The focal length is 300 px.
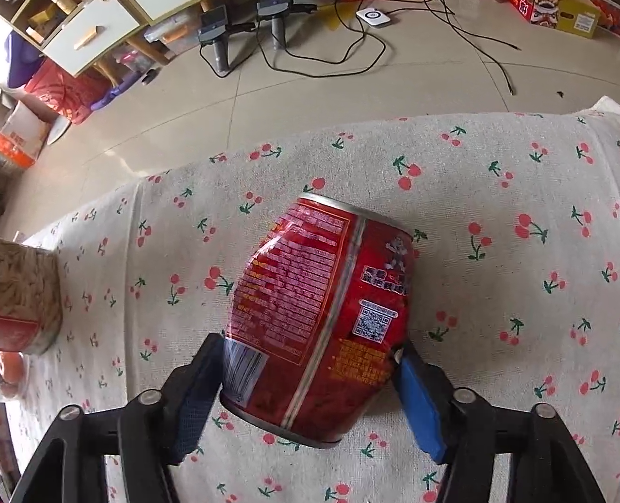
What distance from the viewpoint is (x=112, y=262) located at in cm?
17.3

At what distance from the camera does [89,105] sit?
87.6cm

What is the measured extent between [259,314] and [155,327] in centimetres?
9.4

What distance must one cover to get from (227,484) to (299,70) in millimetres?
736

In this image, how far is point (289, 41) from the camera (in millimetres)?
653

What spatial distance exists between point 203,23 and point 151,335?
865mm

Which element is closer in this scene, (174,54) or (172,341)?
(172,341)

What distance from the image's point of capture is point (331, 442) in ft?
0.306

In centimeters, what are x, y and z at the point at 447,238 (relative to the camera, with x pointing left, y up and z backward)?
(-6.2, 0.6, -12.4)

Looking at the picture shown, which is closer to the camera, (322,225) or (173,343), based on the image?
(322,225)

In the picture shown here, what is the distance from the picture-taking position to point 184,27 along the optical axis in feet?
2.223

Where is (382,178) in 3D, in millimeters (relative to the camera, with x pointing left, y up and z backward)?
(-35, 35, -139)

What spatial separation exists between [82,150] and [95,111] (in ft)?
0.667

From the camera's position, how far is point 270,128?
23.04 inches

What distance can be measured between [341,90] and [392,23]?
0.292 metres

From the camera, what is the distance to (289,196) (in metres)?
0.150

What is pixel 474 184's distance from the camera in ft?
0.410

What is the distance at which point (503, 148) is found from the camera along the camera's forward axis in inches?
4.87

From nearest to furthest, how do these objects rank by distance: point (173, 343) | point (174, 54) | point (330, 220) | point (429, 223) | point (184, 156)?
point (330, 220) → point (429, 223) → point (173, 343) → point (184, 156) → point (174, 54)

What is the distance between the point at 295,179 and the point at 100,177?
0.899m

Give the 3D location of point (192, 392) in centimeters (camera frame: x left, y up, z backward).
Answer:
(3.5, -4.2, -7.7)

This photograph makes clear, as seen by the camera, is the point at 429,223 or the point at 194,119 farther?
the point at 194,119

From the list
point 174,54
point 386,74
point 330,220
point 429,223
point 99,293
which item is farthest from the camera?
point 174,54
